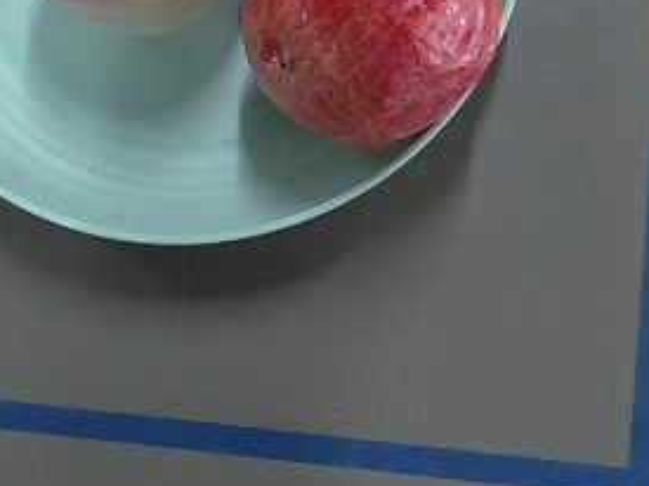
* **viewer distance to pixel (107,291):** 37.9 cm
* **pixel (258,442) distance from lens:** 37.1 cm
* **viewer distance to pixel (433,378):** 37.5 cm
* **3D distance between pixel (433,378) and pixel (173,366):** 9.0 cm
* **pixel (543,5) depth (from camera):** 39.5 cm
